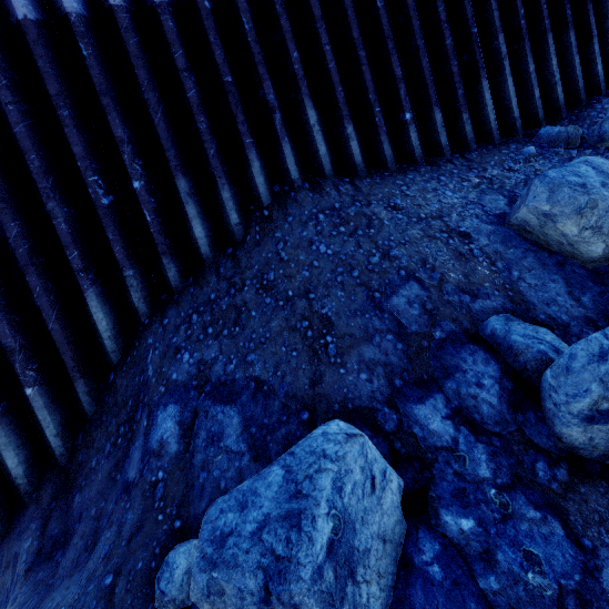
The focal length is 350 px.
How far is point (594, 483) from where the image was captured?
2.44m

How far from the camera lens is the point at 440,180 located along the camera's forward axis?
499cm

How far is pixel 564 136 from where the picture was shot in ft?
17.1

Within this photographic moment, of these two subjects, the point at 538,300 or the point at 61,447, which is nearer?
the point at 538,300

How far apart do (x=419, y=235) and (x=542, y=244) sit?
50.7 inches

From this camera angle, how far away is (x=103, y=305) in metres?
4.51

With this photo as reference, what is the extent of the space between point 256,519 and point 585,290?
3.52 metres

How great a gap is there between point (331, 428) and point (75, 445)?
12.5 ft

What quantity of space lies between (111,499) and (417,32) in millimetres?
7284

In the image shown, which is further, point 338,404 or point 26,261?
point 26,261

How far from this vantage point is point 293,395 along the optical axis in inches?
133

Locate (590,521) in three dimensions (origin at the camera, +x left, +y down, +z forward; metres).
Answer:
(-1.83, 1.39, 2.27)

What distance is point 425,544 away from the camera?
2.25 metres

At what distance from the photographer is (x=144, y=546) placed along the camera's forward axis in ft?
9.72

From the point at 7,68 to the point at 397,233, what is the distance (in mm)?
4888

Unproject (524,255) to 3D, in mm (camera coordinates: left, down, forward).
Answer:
(-2369, -528, 3787)

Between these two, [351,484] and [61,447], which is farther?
[61,447]

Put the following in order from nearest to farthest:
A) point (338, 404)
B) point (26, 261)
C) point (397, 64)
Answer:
1. point (338, 404)
2. point (26, 261)
3. point (397, 64)

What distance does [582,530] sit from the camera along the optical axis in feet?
7.35

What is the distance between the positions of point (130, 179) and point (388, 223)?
129 inches

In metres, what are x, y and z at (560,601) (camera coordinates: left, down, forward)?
(-1.42, 1.65, 1.98)

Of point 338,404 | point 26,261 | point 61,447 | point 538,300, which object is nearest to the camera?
point 338,404

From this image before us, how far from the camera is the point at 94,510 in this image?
12.7 ft
